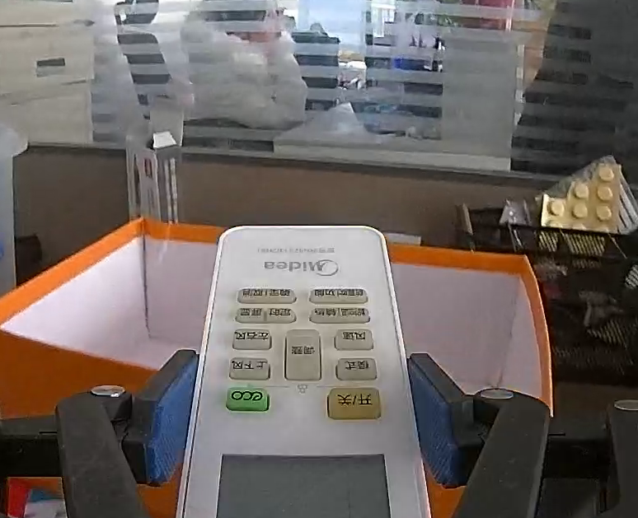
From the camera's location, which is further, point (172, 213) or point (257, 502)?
point (172, 213)

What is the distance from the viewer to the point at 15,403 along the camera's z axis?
28.6cm

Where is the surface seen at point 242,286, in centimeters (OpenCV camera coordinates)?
(-2.0, 0.7, 16.2)

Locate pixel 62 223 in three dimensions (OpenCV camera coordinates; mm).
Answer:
(-277, -36, 625)

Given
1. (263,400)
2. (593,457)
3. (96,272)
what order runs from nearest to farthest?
(593,457) < (263,400) < (96,272)

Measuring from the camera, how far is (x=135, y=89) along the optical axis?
57.0cm

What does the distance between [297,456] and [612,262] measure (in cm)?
36.6

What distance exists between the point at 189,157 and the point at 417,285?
0.886 ft

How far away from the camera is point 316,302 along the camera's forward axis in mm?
157

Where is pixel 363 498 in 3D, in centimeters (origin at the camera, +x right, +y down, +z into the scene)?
(0.9, 4.6, 11.3)

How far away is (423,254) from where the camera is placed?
1.337ft

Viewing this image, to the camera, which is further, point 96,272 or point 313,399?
point 96,272

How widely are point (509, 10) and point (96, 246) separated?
0.376 meters

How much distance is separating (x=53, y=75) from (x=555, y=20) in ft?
1.620

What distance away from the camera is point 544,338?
29.5cm

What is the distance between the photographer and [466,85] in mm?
500

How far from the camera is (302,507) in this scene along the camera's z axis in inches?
4.34

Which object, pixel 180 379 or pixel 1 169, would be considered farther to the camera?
pixel 1 169

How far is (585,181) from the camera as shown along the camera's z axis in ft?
1.608

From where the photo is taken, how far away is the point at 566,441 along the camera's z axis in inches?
3.39

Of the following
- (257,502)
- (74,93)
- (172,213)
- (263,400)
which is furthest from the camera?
(74,93)

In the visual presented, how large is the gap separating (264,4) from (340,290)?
0.428 m

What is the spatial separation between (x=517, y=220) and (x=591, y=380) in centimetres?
14.3
